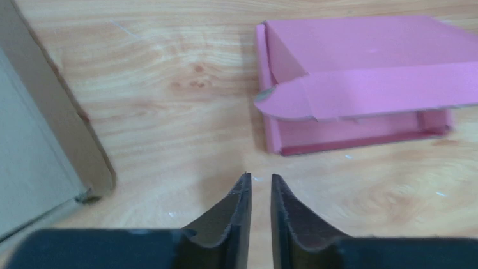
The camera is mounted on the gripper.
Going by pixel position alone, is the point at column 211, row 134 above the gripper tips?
yes

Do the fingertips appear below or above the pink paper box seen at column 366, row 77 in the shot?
below

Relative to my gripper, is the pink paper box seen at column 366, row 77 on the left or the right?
right

